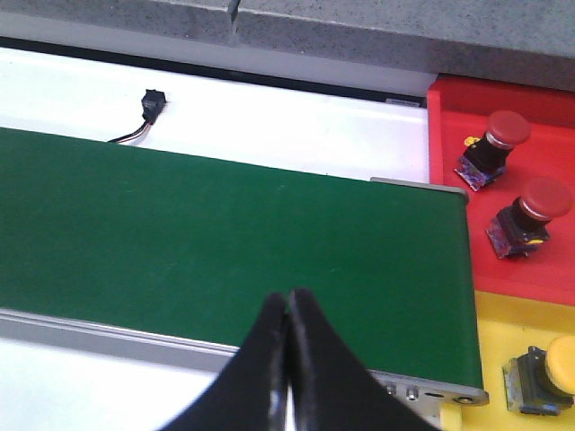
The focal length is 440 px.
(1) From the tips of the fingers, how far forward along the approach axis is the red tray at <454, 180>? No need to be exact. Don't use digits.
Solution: Three hundred twenty-nine millimetres.
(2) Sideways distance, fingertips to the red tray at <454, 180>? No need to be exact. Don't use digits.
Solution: Right: one hundred sixty-four millimetres.
